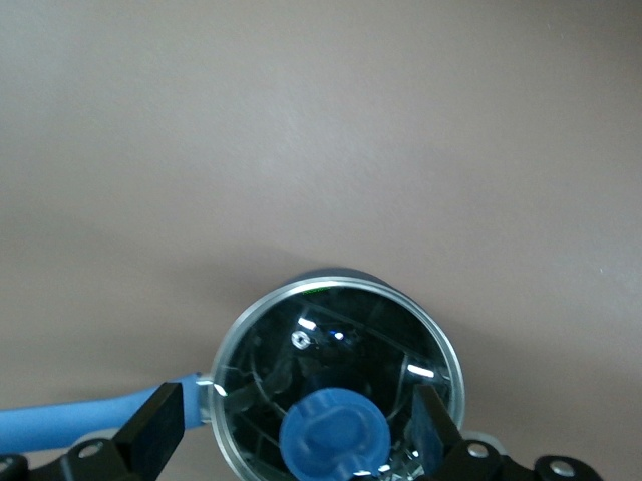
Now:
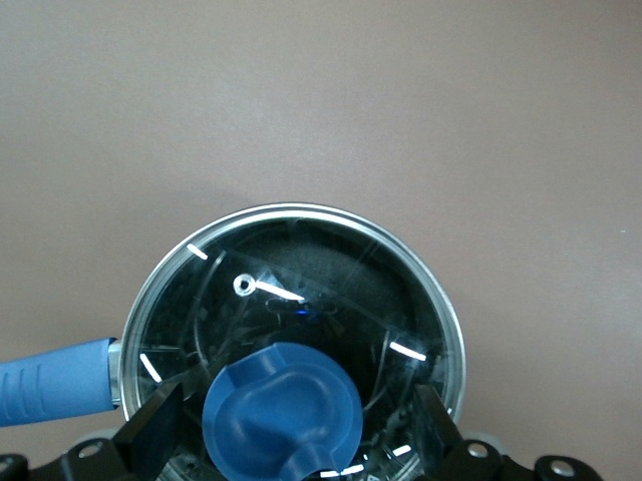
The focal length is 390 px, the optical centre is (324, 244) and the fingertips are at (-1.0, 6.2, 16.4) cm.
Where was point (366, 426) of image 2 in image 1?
[391, 436]
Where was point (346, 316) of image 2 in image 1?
[372, 342]
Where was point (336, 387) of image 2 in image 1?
[371, 416]
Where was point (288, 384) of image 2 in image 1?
[338, 414]
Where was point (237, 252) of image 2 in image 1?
[290, 305]
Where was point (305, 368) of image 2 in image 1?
[350, 404]
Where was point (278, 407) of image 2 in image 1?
[331, 431]
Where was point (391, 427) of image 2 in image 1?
[408, 433]
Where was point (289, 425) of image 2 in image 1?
[339, 442]
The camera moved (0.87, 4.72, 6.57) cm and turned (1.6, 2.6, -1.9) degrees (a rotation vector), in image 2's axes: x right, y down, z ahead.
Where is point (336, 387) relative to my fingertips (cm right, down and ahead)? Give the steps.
Match in image 1: (371, 416)
Lens distortion: small
Without the rotation = (371, 416) rotated by (-1.6, -2.6, 1.9) degrees = (348, 430)
Parallax in y = 430 − 387 = 43 px
Pixels from centre = 430 − 244 = 186 px
Depth = (focal length × move down − pixels from centre × move ahead) ÷ parallax = (390 × 4.72 − 186 × 6.57) ÷ 43 = (1840.8 − 1222.02) ÷ 43 = 618.78 ÷ 43 = 14.4 cm
Right of the camera = (x − centre x) × depth ÷ focal length = (336 − 324) × 14.4 ÷ 390 = 0.4 cm
Down from the camera = (y − centre y) × depth ÷ focal length = (387 − 244) × 14.4 ÷ 390 = 5.3 cm
From the fingertips = (right, down, depth) − fingertips = (0.4, 5.3, 14.4) − (-1.0, 6.2, 16.4) = (1.4, -0.9, -2.0) cm
Between the fingers? maybe
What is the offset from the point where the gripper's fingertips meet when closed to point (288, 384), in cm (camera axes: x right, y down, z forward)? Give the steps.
Match in image 1: (338, 414)
Lens distortion: small
Without the rotation = (338, 414) rotated by (-1.6, -2.6, 1.9) degrees = (314, 427)
Parallax in y = 427 − 384 = 43 px
Pixels from centre = 427 − 244 = 183 px
Depth = (focal length × move down − pixels from centre × move ahead) ÷ parallax = (390 × 4.72 − 183 × 6.57) ÷ 43 = (1840.8 − 1202.31) ÷ 43 = 638.49 ÷ 43 = 14.8 cm
Right of the camera = (x − centre x) × depth ÷ focal length = (288 − 324) × 14.8 ÷ 390 = -1.4 cm
Down from the camera = (y − centre y) × depth ÷ focal length = (384 − 244) × 14.8 ÷ 390 = 5.3 cm
From the fingertips = (right, down, depth) − fingertips = (-1.4, 5.3, 14.8) − (-1.0, 6.2, 16.4) = (-0.4, -0.9, -1.6) cm
Between the fingers? maybe
